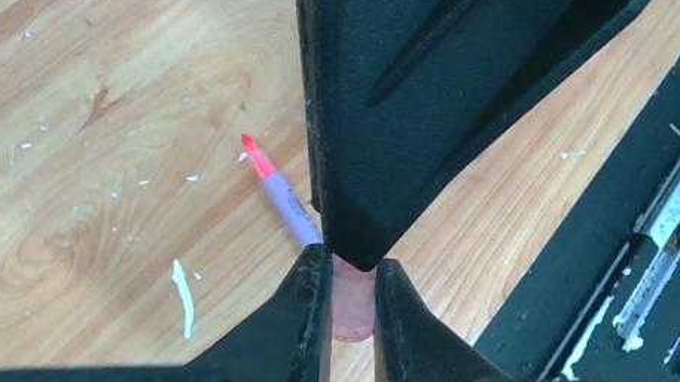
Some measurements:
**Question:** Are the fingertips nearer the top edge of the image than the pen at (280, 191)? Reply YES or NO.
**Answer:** NO

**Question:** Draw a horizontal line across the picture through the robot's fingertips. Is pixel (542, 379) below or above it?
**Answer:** below

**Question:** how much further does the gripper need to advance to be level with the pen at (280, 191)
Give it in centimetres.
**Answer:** 10.3

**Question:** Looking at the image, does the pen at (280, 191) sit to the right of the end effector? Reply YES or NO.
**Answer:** NO

